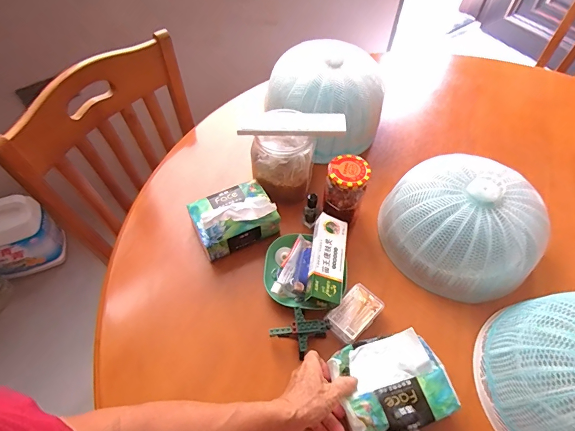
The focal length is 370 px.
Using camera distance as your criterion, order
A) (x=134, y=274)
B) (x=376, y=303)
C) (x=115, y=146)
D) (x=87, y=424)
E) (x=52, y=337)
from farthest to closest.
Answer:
1. (x=52, y=337)
2. (x=115, y=146)
3. (x=134, y=274)
4. (x=376, y=303)
5. (x=87, y=424)

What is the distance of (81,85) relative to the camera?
2.243 feet

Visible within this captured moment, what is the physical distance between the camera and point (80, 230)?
78.1 cm

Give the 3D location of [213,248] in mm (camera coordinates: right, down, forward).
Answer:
(-121, 54, 586)

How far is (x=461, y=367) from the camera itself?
0.534 m

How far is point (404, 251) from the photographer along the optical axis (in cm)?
59.5

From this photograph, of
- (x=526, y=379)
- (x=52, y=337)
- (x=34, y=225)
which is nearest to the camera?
(x=526, y=379)

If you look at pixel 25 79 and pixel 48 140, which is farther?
pixel 25 79

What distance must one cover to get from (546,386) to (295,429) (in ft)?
0.941

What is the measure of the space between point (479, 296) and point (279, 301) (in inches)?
11.81

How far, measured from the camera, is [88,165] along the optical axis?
77.6cm

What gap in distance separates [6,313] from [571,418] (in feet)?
5.458

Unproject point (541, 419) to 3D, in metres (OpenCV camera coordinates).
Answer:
(0.282, 0.228, 0.434)

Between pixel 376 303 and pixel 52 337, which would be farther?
pixel 52 337

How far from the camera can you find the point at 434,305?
585 mm

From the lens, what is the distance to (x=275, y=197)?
685 millimetres

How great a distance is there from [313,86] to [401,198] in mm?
256

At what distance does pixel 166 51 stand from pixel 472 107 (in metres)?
0.699

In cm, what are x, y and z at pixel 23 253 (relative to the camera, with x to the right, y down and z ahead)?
(-94.7, 13.7, 125.0)

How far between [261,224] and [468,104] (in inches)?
23.85

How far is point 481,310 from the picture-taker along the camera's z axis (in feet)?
1.911

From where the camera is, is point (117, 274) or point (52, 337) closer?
point (117, 274)

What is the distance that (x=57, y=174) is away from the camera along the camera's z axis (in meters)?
0.684
